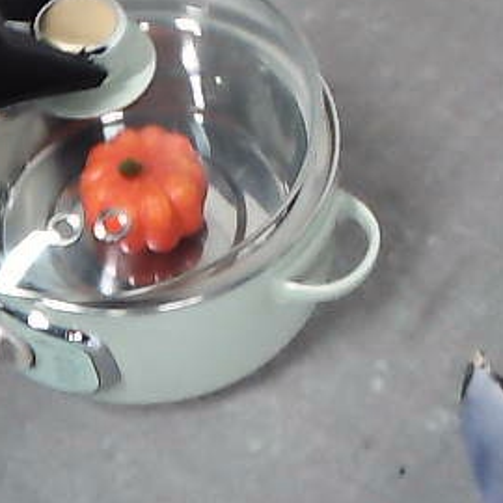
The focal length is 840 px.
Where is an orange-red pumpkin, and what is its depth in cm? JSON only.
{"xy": [142, 190], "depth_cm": 49.4}
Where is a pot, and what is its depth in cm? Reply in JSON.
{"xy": [194, 339], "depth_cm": 44.7}
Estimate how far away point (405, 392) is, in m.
0.527
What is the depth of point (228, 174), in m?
0.591
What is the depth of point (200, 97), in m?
0.560
